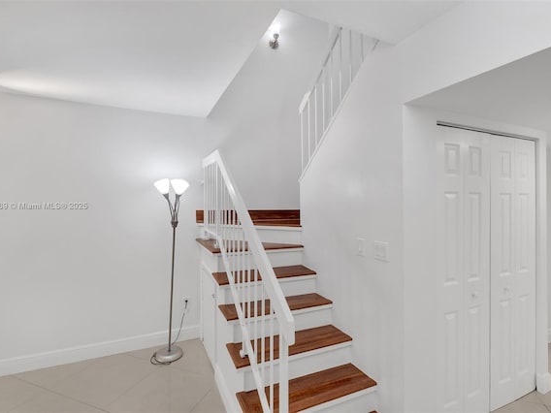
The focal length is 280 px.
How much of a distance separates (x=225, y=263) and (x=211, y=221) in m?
0.73

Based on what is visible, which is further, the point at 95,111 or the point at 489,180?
the point at 95,111

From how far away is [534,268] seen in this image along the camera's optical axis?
2.30 metres

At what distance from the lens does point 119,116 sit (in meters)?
2.84

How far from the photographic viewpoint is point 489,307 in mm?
2026

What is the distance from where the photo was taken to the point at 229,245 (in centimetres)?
215

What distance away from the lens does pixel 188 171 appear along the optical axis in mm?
3125

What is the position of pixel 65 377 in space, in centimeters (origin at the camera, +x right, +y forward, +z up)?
(-180, 242, -147)

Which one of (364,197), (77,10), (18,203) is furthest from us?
(18,203)

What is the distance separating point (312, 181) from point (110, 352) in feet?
8.46

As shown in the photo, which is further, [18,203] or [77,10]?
[18,203]

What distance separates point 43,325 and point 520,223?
13.6ft

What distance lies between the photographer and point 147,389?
2246mm

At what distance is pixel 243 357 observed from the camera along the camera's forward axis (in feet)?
5.93

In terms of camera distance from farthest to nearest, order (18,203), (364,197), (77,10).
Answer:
(18,203)
(364,197)
(77,10)

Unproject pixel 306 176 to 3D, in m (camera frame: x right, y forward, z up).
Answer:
(0.29, 2.72, 0.28)

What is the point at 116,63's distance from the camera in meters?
2.00

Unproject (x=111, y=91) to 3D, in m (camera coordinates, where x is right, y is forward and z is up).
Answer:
(-1.43, 2.46, 1.00)

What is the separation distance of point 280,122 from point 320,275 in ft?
7.32

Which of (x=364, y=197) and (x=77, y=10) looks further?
(x=364, y=197)

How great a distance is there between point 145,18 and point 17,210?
2.12m

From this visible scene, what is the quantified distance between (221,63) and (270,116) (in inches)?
67.5

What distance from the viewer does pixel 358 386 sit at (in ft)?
5.94
